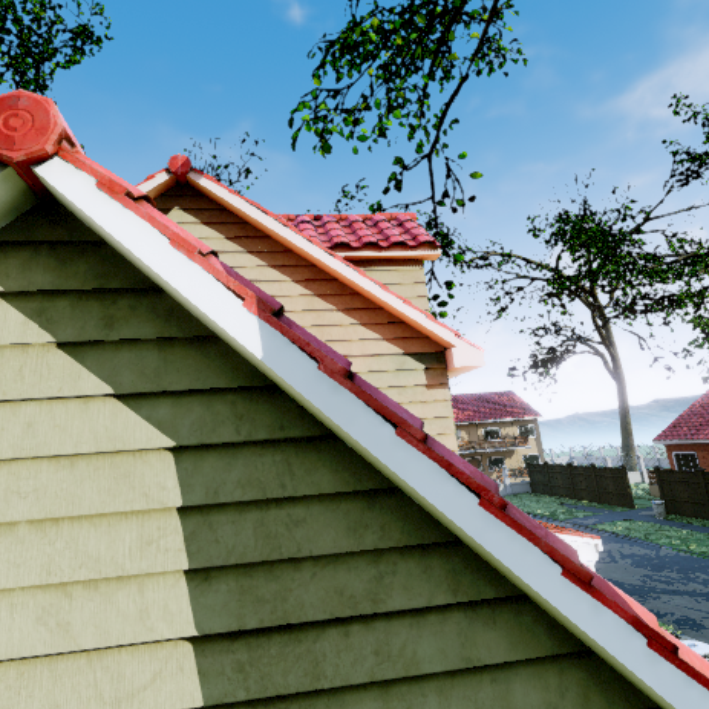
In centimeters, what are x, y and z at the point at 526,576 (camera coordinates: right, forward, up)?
(67, 207, -87)

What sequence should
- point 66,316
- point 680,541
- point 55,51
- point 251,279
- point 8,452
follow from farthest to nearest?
point 680,541
point 55,51
point 251,279
point 66,316
point 8,452

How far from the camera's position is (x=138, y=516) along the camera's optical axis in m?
2.11

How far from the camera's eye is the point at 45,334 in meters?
2.15

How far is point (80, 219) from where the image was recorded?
228 centimetres

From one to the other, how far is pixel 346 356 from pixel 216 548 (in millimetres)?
5492

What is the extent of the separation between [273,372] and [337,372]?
27 centimetres

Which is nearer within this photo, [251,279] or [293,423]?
[293,423]

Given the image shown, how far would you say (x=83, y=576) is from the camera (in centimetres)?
202

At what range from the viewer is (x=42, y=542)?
6.63ft

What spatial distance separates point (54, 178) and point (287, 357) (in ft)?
4.20

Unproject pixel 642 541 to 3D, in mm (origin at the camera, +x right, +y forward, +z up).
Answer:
(13249, 24374, -8520)

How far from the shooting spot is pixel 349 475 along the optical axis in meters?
2.30

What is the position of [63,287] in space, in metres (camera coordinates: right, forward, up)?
(-1.37, 2.20, 0.32)

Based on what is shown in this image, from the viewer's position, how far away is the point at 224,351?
2300 mm

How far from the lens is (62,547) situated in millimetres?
2030

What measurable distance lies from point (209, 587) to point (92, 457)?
75 centimetres

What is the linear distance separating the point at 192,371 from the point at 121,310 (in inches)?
17.6

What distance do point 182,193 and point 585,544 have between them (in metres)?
8.17

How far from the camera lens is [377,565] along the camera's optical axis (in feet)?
7.41

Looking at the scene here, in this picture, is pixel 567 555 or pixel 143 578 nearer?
pixel 143 578

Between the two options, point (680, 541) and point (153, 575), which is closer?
point (153, 575)

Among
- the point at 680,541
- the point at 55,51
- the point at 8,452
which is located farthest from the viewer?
the point at 680,541
